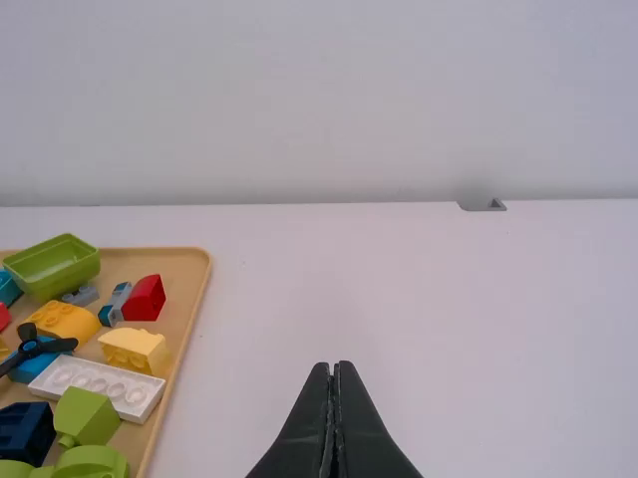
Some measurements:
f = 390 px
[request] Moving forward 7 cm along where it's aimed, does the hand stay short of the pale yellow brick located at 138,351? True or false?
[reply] true
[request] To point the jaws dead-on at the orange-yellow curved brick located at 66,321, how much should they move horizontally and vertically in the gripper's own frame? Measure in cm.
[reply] 23 cm left, then 14 cm down
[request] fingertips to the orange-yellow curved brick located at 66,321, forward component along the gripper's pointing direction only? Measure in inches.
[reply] 8 in
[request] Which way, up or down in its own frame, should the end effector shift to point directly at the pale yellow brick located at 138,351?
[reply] down
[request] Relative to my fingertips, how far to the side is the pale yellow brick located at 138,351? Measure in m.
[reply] 0.14 m left
